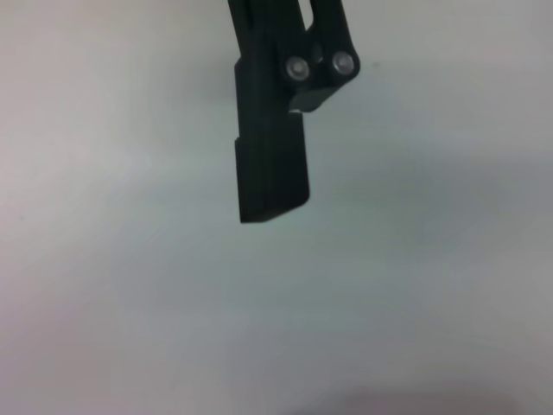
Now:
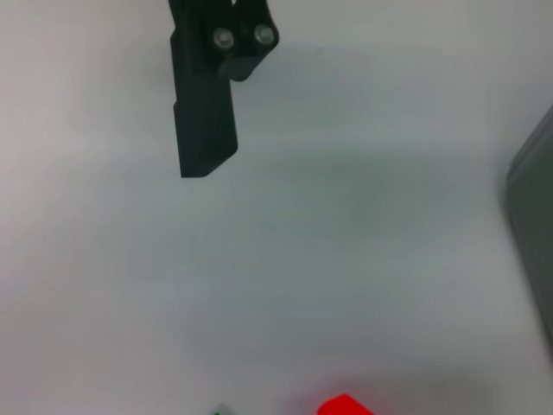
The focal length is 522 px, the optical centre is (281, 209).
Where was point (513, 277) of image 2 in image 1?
out of view
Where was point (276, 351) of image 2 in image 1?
[326, 394]
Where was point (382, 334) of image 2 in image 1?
[443, 379]
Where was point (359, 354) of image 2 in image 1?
[418, 402]
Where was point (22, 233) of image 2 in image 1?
[64, 255]
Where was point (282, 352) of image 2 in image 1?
[333, 395]
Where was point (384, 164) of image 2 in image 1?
[444, 189]
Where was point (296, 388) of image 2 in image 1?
out of view
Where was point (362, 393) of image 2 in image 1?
out of view
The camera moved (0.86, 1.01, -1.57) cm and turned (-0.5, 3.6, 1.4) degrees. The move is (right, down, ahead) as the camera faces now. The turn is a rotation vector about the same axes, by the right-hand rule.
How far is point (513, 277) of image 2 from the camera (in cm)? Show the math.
Match in image 1: out of view, so can't triangulate
Depth by eye ≈ 25.5 cm
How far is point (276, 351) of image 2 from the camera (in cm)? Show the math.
Match in image 1: (326, 394)
Lens distortion: small
Corrected for the turn = (326, 394) rotated by (0.5, -3.6, -1.4) degrees = (297, 387)
Disparity in y = 387 − 351 = 36 px
Pixels from centre = 387 − 209 = 178 px
Depth = (focal length × move down − pixels from centre × move ahead) ÷ disparity = (522 × 1.01 − 178 × (-1.57)) ÷ 36 = (527.22 − (-279.46)) ÷ 36 = 806.68 ÷ 36 = 22.4 cm
